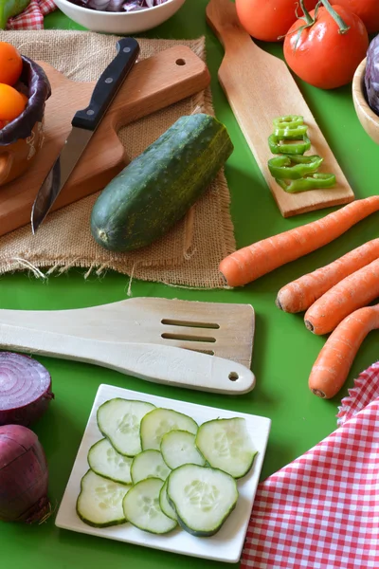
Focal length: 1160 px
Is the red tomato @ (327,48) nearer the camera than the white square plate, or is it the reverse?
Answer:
The white square plate.
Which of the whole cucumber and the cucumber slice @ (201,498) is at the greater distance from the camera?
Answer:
The whole cucumber.
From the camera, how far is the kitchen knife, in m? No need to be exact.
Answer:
1.09 meters.
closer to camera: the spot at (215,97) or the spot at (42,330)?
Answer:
The spot at (42,330).
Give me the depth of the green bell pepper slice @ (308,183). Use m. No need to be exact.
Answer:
1.09 meters.
